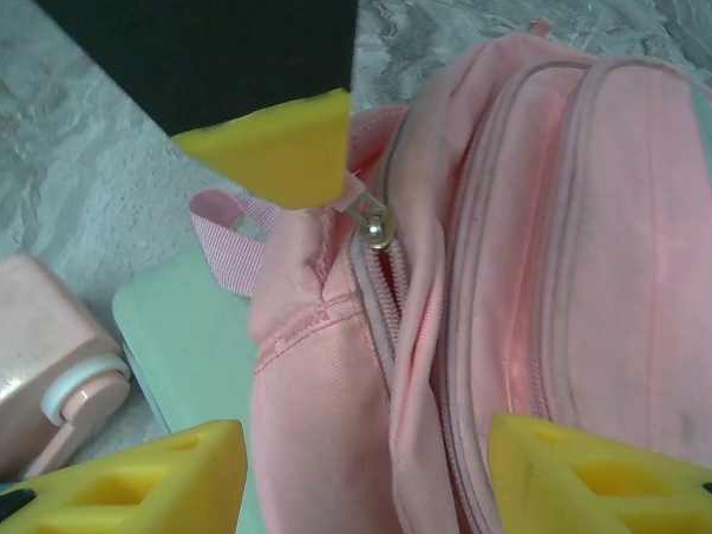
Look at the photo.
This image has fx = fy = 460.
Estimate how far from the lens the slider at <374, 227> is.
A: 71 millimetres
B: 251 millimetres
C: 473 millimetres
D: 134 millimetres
D
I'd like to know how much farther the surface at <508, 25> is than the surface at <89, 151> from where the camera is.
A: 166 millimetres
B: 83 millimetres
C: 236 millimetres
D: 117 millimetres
D
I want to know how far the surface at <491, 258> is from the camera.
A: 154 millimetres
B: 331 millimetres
A
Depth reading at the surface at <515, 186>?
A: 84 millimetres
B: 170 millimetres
B
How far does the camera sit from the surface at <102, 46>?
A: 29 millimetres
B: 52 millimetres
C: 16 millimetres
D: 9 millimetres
B
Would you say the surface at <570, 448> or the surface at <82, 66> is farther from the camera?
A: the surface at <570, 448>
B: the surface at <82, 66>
B
